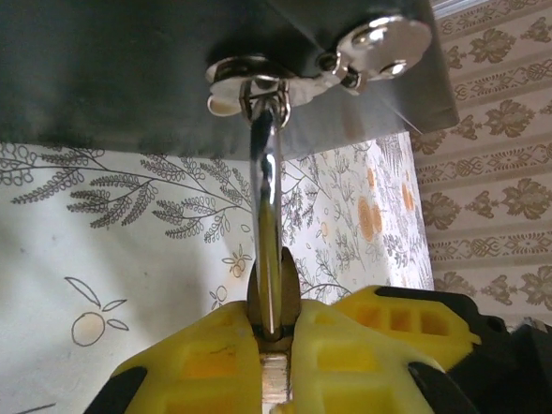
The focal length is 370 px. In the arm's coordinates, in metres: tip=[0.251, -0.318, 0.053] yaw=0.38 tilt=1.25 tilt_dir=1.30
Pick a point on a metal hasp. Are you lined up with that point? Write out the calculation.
Metal hasp: pixel (264, 83)
Going straight down, the gripper lands at: (172, 327)
Offset right in the image ≈ -0.042 m, ignoring height (the point only appears right of the landing spot because of the viewpoint)
Offset up in the image ≈ 0.037 m
Image right, in the arm's axes = (cos(yaw), sin(yaw)) = (cos(0.38), sin(0.38)) = (0.929, 0.371)
Image up, in the arm's axes = (-sin(yaw), cos(yaw)) = (-0.371, 0.929)
Move = offset right * image right + offset up * image up = -0.042 * (0.929, 0.371) + 0.037 * (-0.371, 0.929) = (-0.053, 0.019) m
Target = tip + move = (0.251, -0.318) + (-0.053, 0.019) = (0.198, -0.299) m
Distance to move = sqrt((-0.053)^2 + 0.019^2) = 0.056 m
Lined up (within 0.02 m)? 0.056 >= 0.02, so no
